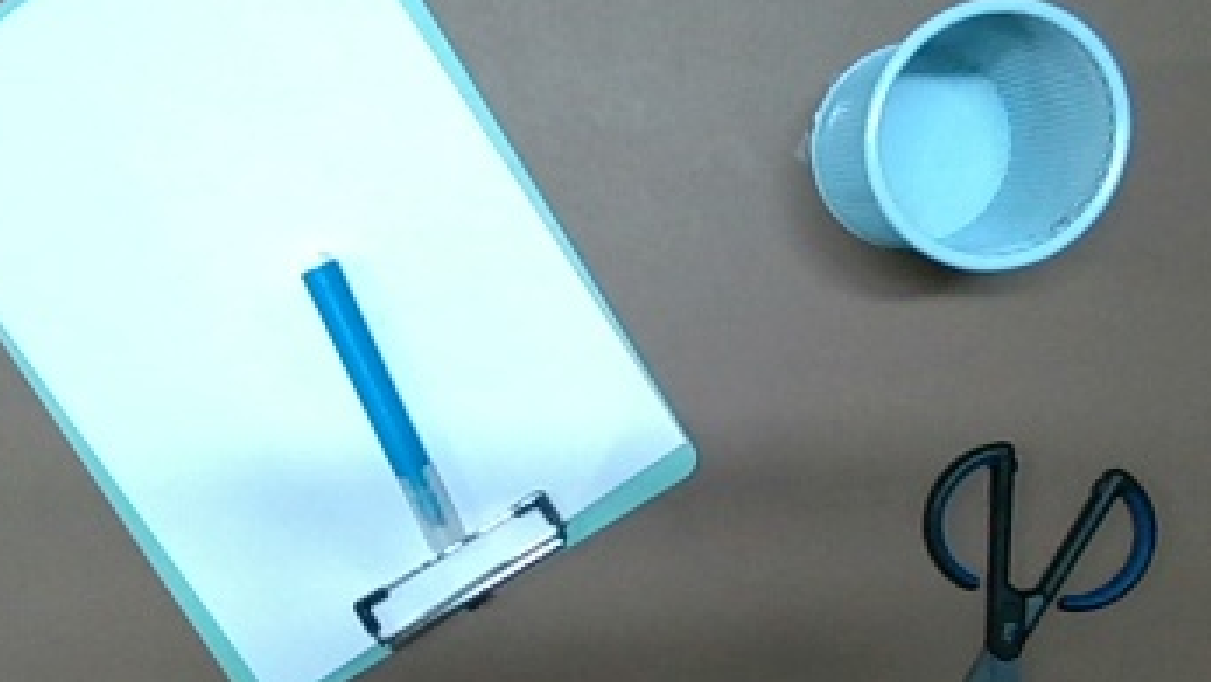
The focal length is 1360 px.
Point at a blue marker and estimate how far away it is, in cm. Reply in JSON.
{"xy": [334, 292], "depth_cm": 54.6}
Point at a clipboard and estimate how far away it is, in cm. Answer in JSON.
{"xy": [222, 99], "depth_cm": 54.7}
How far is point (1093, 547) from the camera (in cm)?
57.5
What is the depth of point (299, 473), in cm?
57.2
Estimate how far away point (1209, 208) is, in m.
0.551
